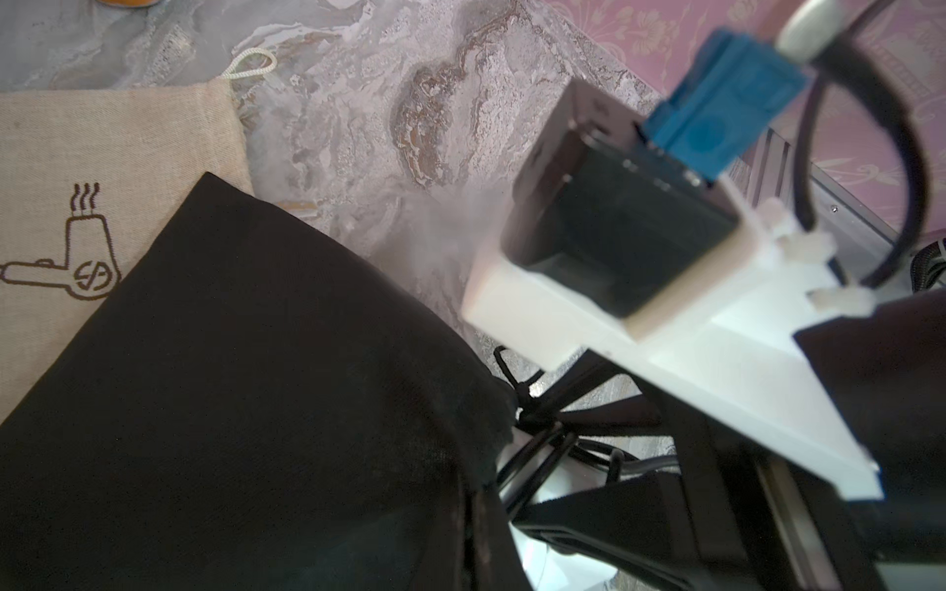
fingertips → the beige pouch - 11.9 inches
